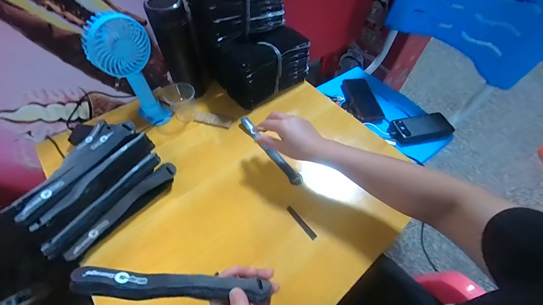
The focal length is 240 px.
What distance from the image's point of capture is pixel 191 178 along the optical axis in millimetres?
471

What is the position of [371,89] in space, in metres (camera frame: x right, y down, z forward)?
(0.333, -0.208, 0.798)

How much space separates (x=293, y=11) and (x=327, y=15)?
23.8 centimetres

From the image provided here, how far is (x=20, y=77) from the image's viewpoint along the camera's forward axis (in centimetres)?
46.5

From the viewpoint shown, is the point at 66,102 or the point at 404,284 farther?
the point at 66,102

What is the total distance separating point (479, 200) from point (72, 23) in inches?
29.28

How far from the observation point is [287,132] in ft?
1.32

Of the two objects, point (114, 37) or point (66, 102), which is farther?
point (66, 102)

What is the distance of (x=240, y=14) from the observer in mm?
547

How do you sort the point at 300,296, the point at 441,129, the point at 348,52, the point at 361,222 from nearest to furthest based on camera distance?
the point at 300,296, the point at 361,222, the point at 441,129, the point at 348,52

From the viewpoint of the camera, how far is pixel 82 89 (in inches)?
21.28

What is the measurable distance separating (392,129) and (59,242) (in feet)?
2.54

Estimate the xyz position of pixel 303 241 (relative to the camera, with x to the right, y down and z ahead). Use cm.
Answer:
(5.6, 15.8, 42.5)

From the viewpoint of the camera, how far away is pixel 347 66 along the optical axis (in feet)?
4.46

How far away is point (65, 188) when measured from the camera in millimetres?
365

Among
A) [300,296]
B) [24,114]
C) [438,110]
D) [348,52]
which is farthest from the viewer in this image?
[438,110]

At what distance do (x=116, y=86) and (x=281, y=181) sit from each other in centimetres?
46.4

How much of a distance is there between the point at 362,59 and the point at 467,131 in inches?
39.57

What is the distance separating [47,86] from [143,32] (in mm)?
242

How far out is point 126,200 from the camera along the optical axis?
41.0 cm

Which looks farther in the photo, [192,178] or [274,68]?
[274,68]

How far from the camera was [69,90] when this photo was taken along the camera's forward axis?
0.53 metres

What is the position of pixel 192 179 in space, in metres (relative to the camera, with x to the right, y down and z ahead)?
(-0.154, 0.054, 0.470)
